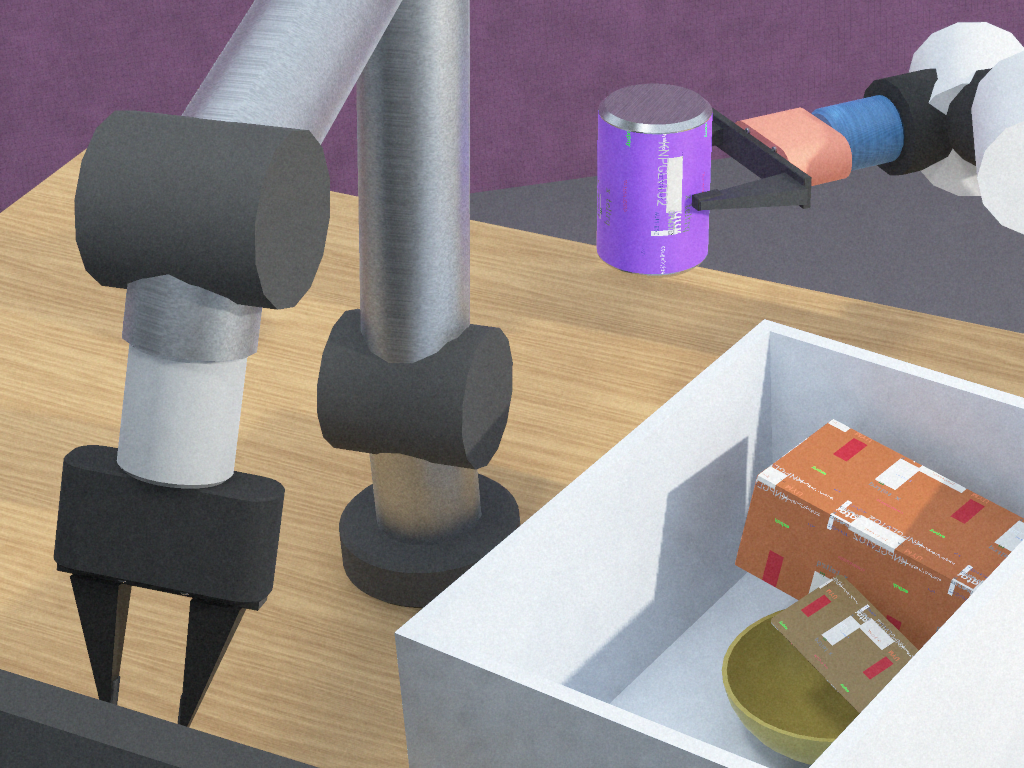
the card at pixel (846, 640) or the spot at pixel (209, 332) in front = spot at pixel (209, 332)
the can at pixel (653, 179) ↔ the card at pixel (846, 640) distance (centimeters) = 34
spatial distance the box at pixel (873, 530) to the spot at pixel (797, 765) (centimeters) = 15
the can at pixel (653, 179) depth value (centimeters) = 182
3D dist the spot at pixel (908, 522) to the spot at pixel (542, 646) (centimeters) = 23
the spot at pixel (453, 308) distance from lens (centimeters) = 178
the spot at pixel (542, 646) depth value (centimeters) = 166
